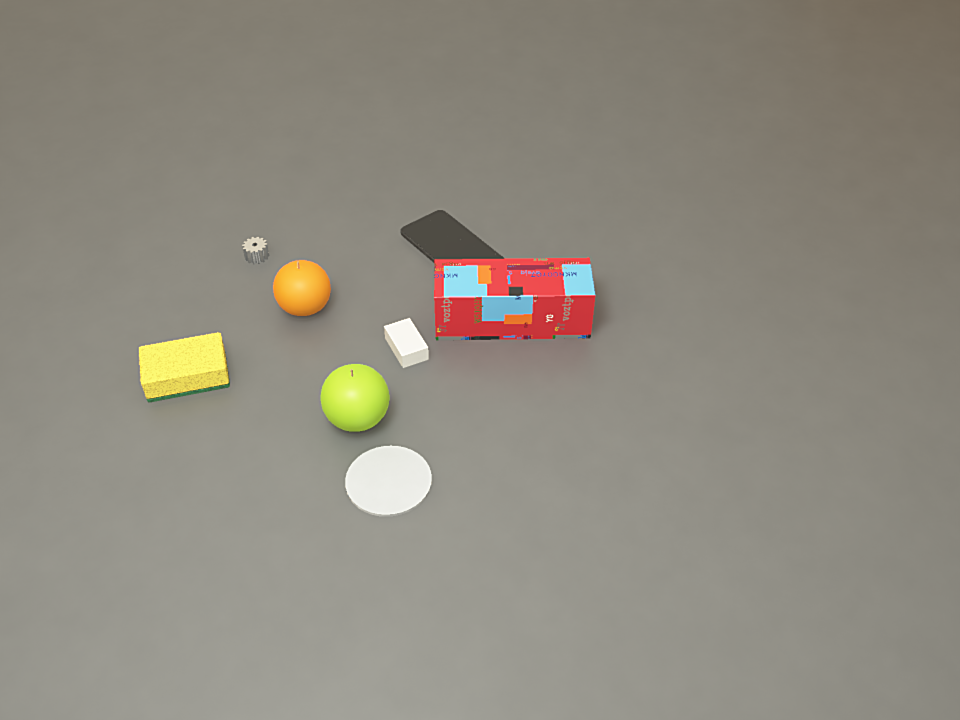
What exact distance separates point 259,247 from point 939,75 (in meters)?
1.183

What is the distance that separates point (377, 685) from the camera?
96.9 cm

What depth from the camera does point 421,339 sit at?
126.3 centimetres

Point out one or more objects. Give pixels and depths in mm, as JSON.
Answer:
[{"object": "sponge", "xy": [183, 367], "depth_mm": 1208}, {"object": "coaster", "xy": [388, 481], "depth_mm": 1132}]

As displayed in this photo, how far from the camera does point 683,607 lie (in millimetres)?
1028

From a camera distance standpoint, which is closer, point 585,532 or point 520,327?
point 585,532

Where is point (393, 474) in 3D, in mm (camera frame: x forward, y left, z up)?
(1139, 96, -127)

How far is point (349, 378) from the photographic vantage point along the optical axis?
114.7 centimetres

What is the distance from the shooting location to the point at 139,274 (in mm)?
1378

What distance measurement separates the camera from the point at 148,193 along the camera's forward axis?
150.3 centimetres

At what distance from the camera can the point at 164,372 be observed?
1203 mm

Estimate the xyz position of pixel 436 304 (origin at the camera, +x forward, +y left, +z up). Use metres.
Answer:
(1.247, 0.053, 0.068)

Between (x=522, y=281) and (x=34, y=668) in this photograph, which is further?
(x=522, y=281)

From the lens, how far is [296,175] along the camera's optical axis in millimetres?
1535

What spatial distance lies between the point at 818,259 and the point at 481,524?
637 millimetres

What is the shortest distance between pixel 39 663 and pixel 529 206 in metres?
0.871

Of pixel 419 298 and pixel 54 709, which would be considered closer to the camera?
pixel 54 709

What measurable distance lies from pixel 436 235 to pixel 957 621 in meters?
0.799
